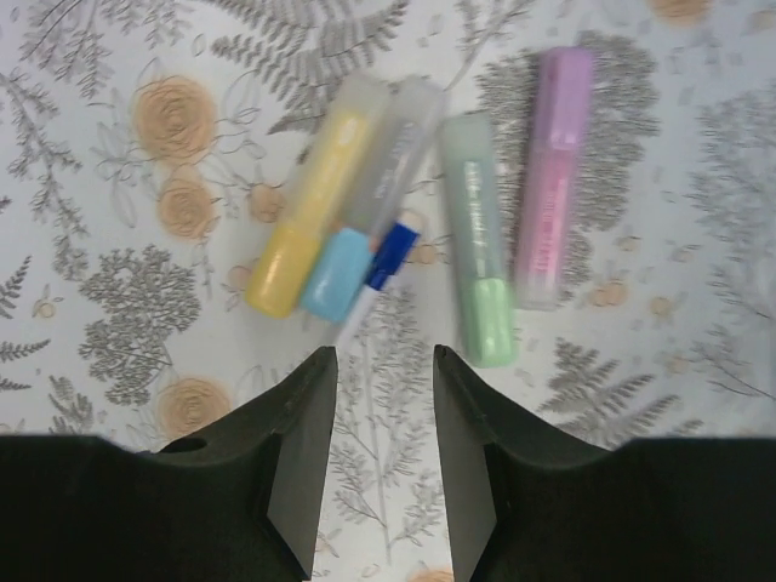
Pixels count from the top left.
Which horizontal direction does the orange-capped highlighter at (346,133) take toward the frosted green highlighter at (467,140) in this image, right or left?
right
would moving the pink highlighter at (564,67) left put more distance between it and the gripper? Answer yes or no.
no
